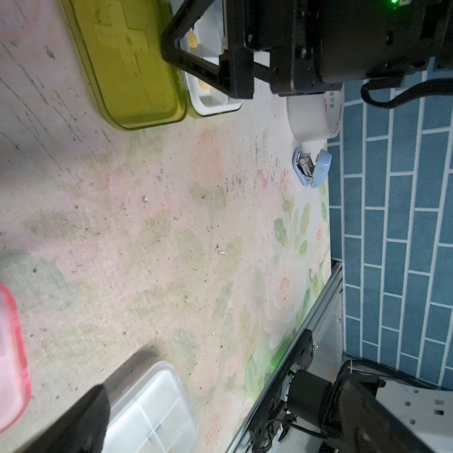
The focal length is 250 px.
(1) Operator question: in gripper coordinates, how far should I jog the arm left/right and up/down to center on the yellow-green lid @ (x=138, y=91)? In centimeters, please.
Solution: 5.8 centimeters left / 9.6 centimeters up
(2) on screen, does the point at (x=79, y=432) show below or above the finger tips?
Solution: below
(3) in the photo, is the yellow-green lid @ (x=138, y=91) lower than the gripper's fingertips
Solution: no
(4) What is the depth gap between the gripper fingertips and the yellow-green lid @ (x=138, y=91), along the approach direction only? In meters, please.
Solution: about 0.132 meters
